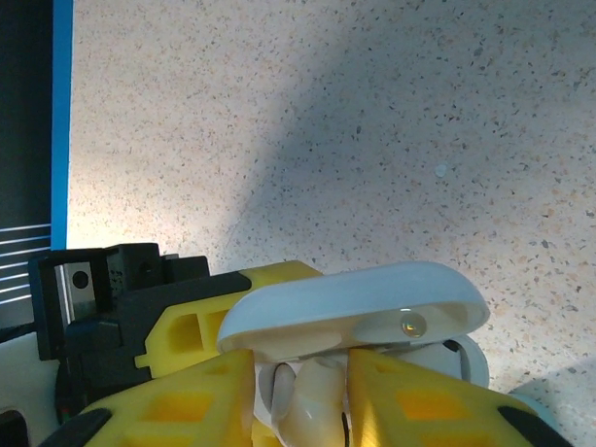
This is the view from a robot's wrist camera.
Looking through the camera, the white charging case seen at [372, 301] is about 3.1 inches away.
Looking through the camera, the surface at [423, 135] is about 9.7 inches away.
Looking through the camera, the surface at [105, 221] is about 18.1 inches away.
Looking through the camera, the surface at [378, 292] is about 3.1 inches away.
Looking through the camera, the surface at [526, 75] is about 8.4 inches away.
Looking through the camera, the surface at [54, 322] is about 4.8 inches away.
